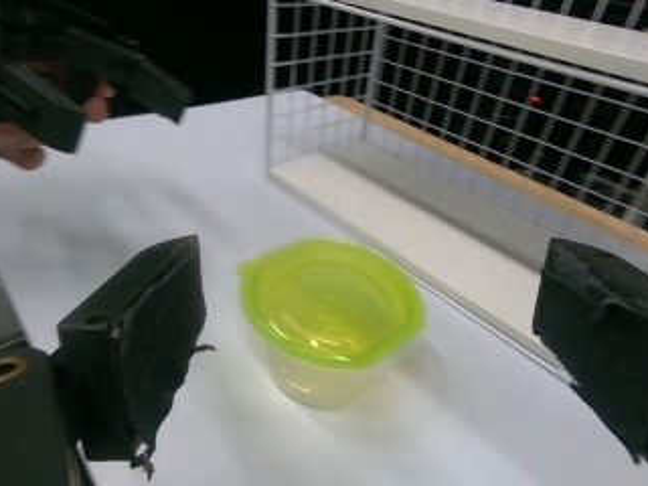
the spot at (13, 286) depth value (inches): 12.6
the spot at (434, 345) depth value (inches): 12.5
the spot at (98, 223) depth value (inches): 15.4
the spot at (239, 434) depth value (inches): 9.7
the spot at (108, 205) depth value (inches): 16.4
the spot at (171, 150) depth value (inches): 20.5
